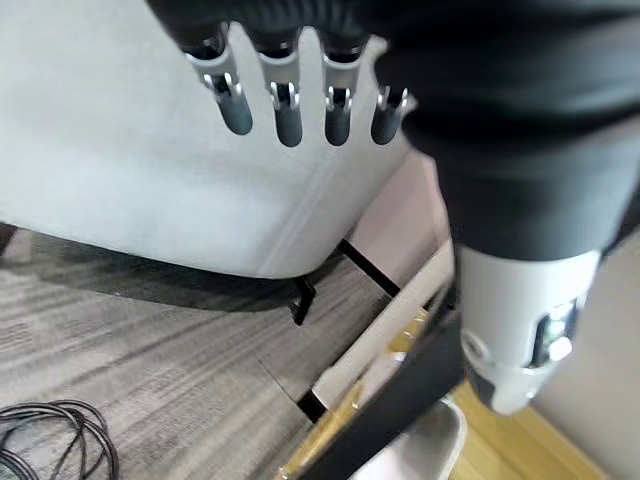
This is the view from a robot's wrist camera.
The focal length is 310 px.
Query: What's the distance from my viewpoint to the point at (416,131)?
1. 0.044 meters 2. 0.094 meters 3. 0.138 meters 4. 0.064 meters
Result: 4
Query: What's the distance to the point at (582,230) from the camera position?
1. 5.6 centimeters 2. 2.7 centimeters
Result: 1
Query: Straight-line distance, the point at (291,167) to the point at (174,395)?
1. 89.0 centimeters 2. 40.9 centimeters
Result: 2
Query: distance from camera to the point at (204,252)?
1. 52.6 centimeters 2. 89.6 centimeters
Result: 1
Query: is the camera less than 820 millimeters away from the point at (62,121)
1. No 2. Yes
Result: 2
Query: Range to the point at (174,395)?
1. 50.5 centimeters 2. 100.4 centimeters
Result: 1
